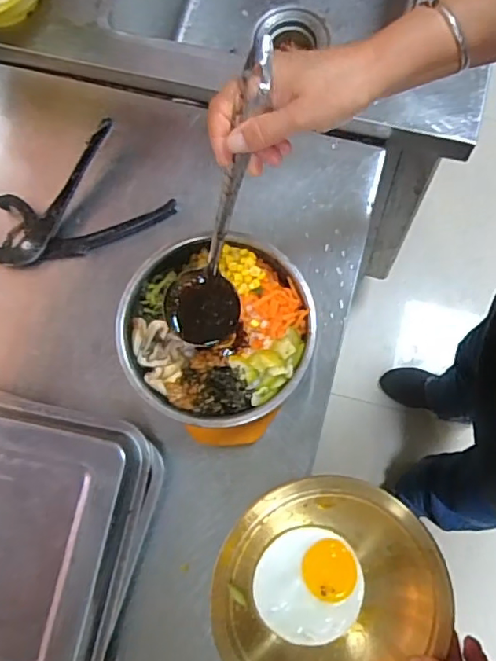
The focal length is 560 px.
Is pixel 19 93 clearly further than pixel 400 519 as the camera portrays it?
Yes

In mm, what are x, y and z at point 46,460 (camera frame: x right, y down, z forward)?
(-195, 128, 576)

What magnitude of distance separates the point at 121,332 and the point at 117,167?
0.235m

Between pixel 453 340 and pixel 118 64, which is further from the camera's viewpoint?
pixel 453 340

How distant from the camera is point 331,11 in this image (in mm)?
854

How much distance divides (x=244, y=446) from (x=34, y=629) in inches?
9.99

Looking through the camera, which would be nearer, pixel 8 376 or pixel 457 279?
pixel 8 376

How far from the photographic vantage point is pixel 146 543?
1.902 ft

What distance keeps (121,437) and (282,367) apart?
0.184 meters

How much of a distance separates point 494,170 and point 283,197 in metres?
0.949

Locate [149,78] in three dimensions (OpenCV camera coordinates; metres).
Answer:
(-0.111, -0.292, 0.663)

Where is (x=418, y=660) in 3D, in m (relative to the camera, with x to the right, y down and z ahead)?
(0.123, 0.235, 0.392)

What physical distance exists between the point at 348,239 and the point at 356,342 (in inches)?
28.99

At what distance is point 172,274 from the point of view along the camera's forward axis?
1.851 feet

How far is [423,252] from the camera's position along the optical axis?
1.383m

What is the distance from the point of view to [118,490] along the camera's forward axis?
56.6 cm

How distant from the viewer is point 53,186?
69.7 centimetres

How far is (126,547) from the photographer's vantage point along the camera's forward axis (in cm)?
56.9

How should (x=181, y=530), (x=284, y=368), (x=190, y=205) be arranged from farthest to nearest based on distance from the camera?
(x=190, y=205) → (x=181, y=530) → (x=284, y=368)

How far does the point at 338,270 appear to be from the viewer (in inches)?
24.48

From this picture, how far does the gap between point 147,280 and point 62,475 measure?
8.21 inches

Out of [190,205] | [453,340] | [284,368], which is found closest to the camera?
[284,368]

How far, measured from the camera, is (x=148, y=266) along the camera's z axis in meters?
0.553
